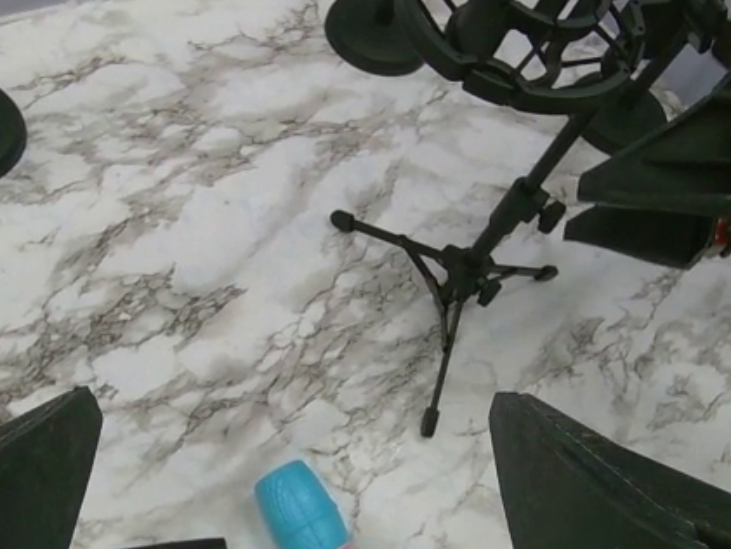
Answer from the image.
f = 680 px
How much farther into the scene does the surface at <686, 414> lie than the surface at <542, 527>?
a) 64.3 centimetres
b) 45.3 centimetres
b

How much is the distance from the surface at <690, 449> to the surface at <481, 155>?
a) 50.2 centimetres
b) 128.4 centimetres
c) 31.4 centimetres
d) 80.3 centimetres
c

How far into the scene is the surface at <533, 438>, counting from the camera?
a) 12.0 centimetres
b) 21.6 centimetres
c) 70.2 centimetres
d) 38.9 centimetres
a

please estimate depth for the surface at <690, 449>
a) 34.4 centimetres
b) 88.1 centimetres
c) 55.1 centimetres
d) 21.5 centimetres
c

